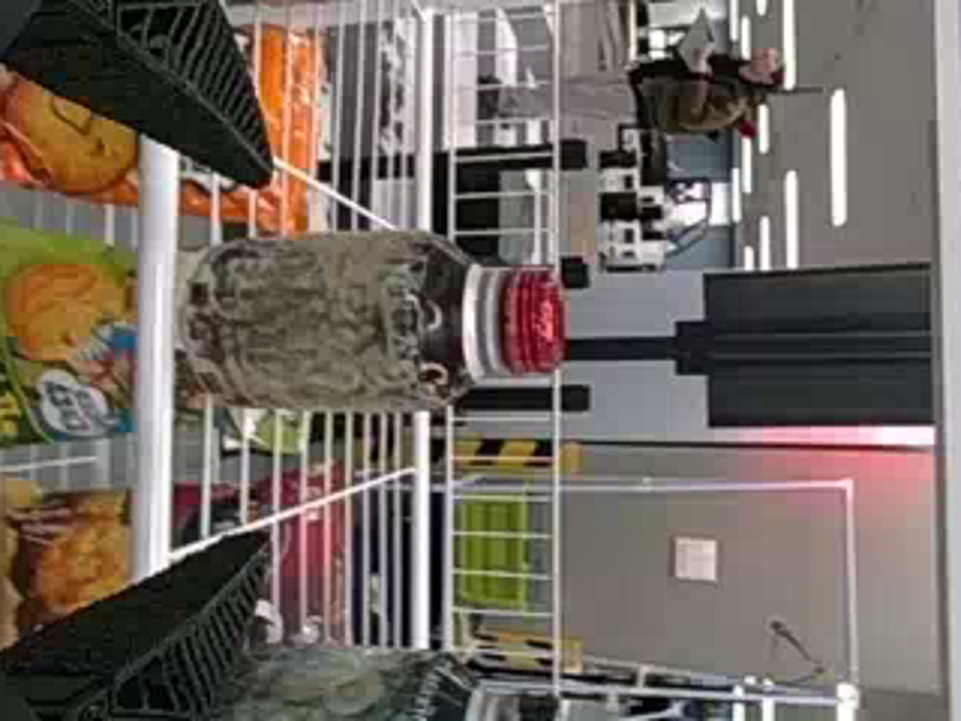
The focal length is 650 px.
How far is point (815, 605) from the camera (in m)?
1.86
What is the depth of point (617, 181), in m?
8.53
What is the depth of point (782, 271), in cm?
139.7
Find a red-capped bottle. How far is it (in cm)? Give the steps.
Position in the image: (337, 322)
Endpoints: (178, 321), (563, 321)
Span in pixels = 563 − 178 = 385 px
True span ≈ 13.4 cm
Depth = focal length × true span ÷ span in pixels = 650 × 13.4 ÷ 385 = 22.6 cm
